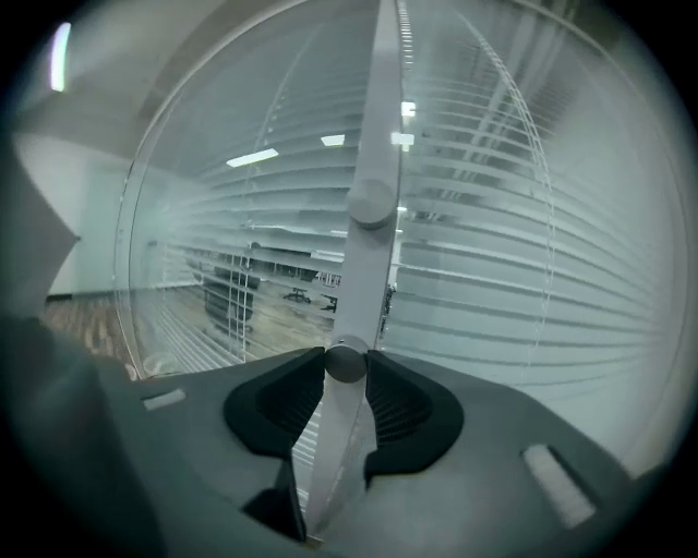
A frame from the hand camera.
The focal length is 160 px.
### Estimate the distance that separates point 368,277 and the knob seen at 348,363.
roughly 6.1 cm

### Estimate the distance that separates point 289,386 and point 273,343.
roughly 13.4 cm

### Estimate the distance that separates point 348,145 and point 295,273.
roughly 14.0 cm

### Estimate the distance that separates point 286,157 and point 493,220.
roughly 22.0 cm

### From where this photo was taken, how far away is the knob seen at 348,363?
roughly 10.4 cm

